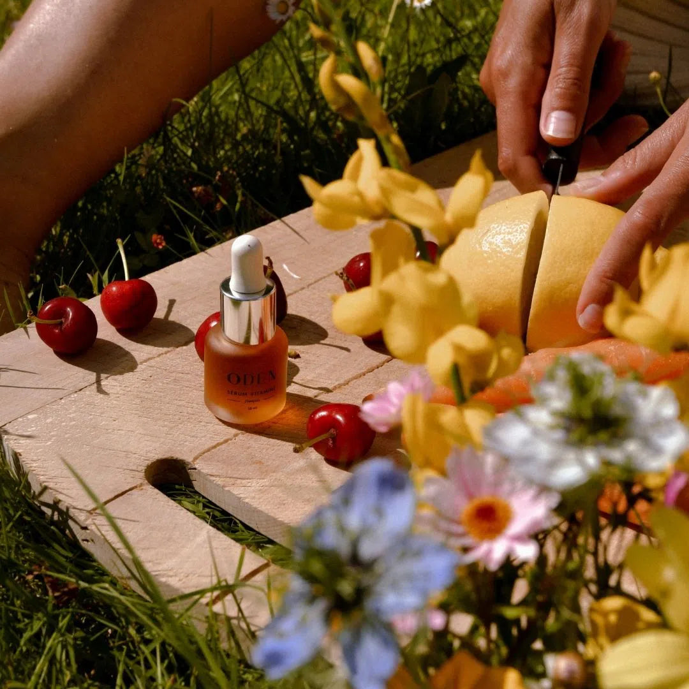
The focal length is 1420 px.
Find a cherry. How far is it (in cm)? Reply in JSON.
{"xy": [128, 300], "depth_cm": 55.1}
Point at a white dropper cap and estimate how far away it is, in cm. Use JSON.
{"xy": [247, 266], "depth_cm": 48.0}
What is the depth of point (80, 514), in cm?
47.1
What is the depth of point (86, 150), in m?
0.65
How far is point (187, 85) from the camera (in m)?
0.68
